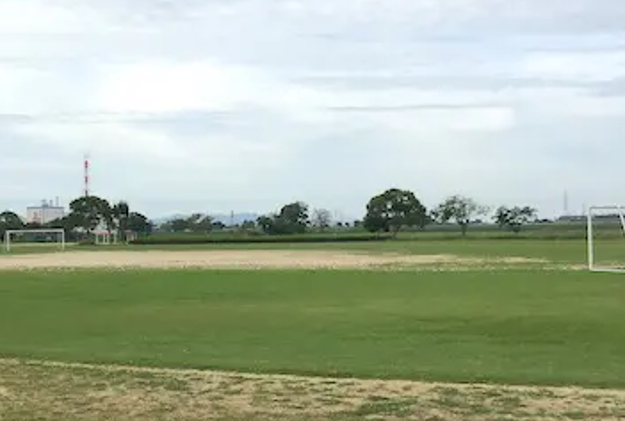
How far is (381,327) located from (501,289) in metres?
8.40

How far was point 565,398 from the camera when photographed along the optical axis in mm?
9930

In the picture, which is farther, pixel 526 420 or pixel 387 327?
pixel 387 327

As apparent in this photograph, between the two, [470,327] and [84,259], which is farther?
[84,259]

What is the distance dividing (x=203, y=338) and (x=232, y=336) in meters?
0.53

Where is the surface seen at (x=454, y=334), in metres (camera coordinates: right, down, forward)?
(2.40, 2.11, 15.66)

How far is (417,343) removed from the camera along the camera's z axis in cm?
1456

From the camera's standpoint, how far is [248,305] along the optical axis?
21018 mm

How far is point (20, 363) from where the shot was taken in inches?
498

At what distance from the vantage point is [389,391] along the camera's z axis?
33.8ft

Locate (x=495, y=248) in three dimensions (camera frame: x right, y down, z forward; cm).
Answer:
(1185, 251, 6027)

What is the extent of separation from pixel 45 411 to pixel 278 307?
37.8ft

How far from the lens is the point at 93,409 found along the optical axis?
365 inches

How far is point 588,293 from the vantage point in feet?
75.3

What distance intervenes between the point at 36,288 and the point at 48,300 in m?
4.60

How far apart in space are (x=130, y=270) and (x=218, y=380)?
26743 mm

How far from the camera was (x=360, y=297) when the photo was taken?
22862 mm

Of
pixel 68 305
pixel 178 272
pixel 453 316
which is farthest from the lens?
pixel 178 272

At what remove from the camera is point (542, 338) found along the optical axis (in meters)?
15.3

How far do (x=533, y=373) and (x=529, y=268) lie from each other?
24.2m

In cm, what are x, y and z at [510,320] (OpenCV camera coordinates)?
(364, 203, 1718)

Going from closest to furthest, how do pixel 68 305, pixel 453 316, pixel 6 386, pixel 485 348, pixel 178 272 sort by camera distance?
pixel 6 386 < pixel 485 348 < pixel 453 316 < pixel 68 305 < pixel 178 272

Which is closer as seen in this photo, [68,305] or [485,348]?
[485,348]
